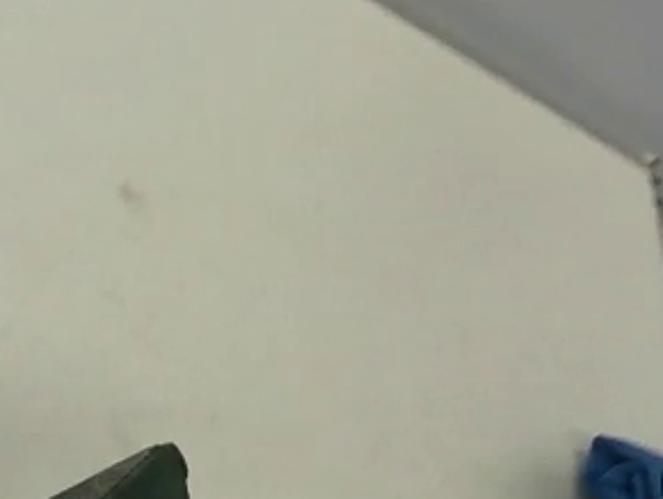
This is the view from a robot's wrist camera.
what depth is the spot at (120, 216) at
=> Around 51.6 centimeters.
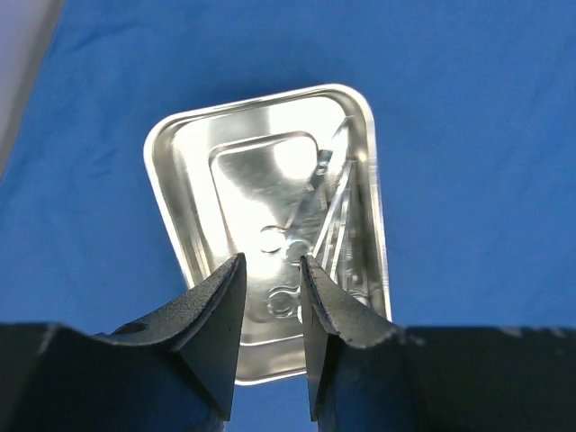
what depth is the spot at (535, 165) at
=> Around 30.7 centimeters.
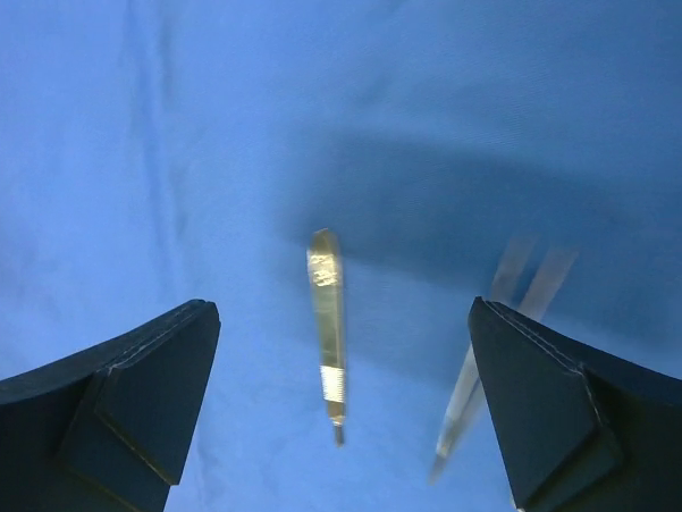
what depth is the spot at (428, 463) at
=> Around 20.8 centimeters.
